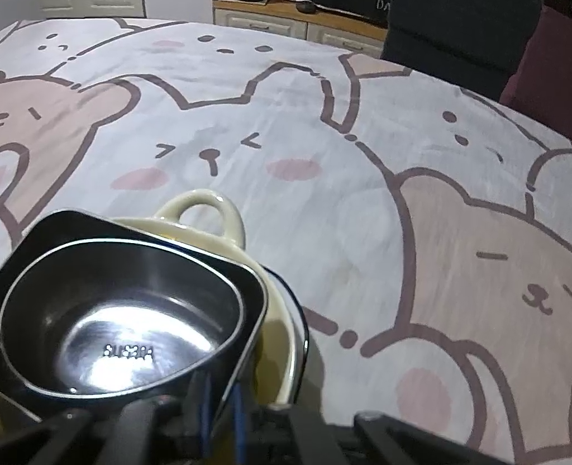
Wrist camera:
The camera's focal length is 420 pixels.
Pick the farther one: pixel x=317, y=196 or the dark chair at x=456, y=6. The dark chair at x=456, y=6.
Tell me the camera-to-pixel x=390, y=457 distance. 6.8cm.
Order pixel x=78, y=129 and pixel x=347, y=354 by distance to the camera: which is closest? Pixel x=347, y=354.
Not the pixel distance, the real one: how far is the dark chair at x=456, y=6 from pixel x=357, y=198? 91.7cm.
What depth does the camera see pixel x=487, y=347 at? 29.1cm.
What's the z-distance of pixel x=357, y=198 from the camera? 37.4cm.
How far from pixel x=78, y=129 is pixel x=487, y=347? 45.0cm.
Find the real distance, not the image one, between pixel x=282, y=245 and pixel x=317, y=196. 6.5cm.
